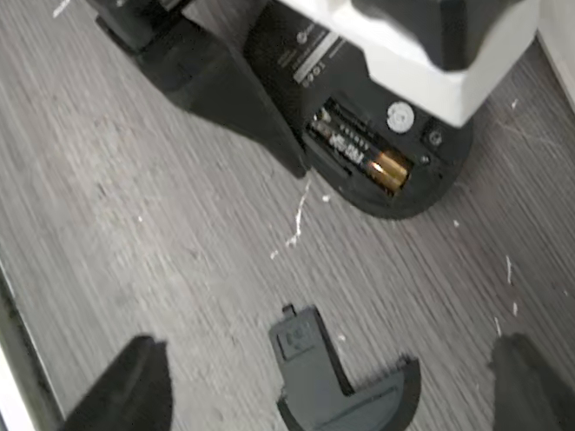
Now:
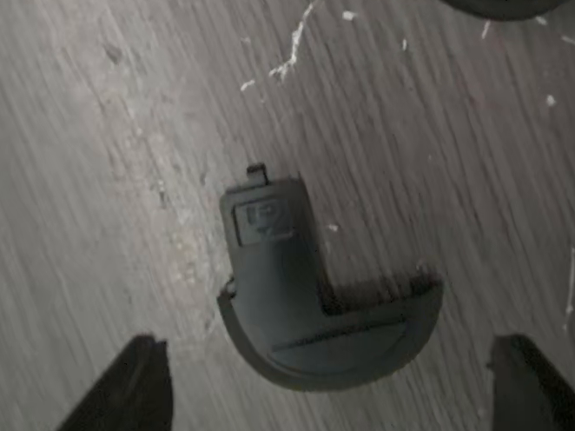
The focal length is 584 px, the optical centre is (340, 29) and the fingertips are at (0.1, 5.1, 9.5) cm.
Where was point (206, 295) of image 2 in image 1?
[269, 403]
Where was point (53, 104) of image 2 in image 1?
[161, 291]
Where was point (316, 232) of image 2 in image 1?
[331, 342]
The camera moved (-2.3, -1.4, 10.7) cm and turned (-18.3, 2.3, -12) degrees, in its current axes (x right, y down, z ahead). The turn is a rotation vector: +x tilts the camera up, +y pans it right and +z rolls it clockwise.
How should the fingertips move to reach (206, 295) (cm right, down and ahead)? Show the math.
In image 1: (269, 403)
Lens distortion: small, but non-square pixels can throw off triangulation
Depth by eye ≈ 14.7 cm
Right of the camera ≈ -3.4 cm
Down from the camera ≈ 6.2 cm
Offset = (right, down, depth) - fingertips = (-3.4, 6.2, 14.7) - (0.1, 5.1, 9.5) = (-3.5, 1.1, 5.2) cm
Between the fingers? no
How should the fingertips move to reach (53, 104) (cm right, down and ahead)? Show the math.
In image 1: (161, 291)
Lens distortion: small
Without the rotation = (161, 291) rotated by (18.3, -2.3, 12) degrees = (120, 51)
Shift in x = 120 - 53 = 67 px
Pixels from centre = 120 - 340 = -220 px
Depth = (focal length × move right - pixels from centre × move ahead) / shift = (584 × (-2.3) - (-220) × 10.7) / 67 = (-1343.2 - (-2354)) / 67 = 1010.8 / 67 = 15.1 cm
Right of the camera = (x - centre x) × depth / focal length = (53 - 340) × 15.1 / 584 = -7.4 cm
Down from the camera = (y - centre y) × depth / focal length = (104 - 29) × 15.1 / 584 = 1.9 cm
Offset = (right, down, depth) - fingertips = (-7.4, 1.9, 15.1) - (0.1, 5.1, 9.5) = (-7.5, -3.2, 5.6) cm
Between the fingers? no
